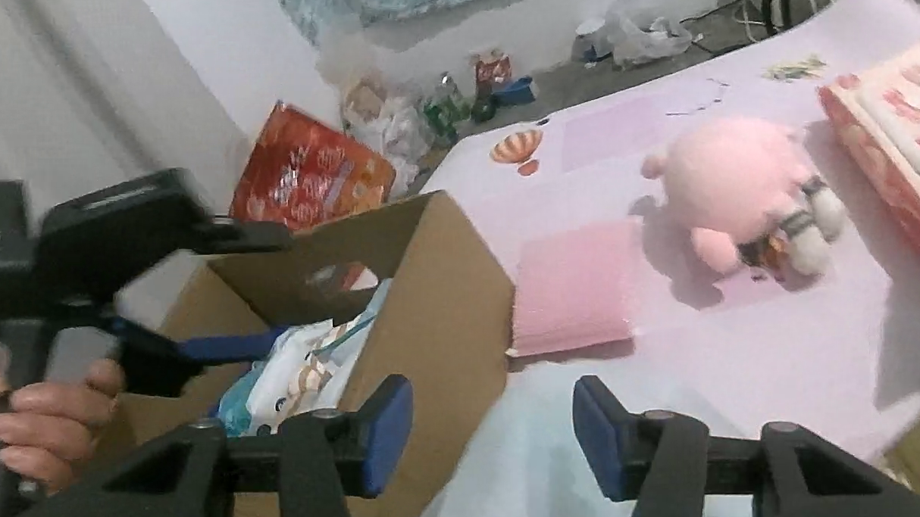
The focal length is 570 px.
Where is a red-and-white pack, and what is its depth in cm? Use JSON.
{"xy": [892, 135], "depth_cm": 29.1}
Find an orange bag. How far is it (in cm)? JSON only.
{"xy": [308, 173], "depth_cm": 153.4}
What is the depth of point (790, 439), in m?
0.079
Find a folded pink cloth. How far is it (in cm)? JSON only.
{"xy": [574, 287], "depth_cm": 38.4}
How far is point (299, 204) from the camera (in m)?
1.531
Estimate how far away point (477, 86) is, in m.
1.886
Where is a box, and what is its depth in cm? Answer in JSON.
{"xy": [445, 279], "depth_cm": 33.2}
